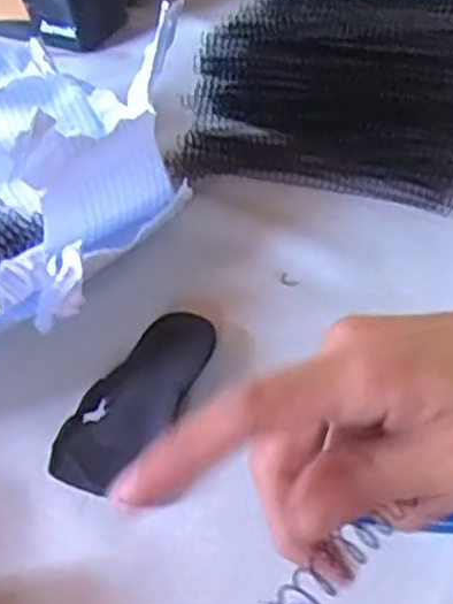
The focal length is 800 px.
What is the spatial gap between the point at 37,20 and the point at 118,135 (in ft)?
1.033

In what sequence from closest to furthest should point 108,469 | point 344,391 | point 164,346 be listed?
point 344,391, point 108,469, point 164,346

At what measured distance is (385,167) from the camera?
570 millimetres

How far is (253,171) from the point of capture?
59.9 centimetres

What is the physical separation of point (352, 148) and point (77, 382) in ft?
0.860

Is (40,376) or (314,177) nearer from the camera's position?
(40,376)

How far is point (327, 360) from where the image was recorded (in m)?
0.222

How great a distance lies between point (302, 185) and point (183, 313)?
0.153m

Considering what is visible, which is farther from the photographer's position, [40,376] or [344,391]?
[40,376]

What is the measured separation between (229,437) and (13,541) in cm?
23.6

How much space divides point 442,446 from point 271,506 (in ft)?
0.184

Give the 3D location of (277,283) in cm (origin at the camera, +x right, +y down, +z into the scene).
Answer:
(3.3, -1.2, 51.5)

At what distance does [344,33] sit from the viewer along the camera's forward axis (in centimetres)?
61.1

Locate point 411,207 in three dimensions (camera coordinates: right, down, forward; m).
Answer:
(0.128, -0.065, 0.546)

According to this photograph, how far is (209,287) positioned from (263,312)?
0.142ft

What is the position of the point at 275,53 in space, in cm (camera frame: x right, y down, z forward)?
(3.9, -19.7, 62.4)

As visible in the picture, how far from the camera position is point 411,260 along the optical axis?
1.690ft

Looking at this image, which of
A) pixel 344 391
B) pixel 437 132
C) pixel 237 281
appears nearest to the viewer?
pixel 344 391

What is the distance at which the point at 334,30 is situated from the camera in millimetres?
618

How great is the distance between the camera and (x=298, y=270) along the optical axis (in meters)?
0.520

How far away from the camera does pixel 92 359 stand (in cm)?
48.8

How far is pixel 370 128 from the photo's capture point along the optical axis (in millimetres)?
585

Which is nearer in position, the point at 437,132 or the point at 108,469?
the point at 108,469
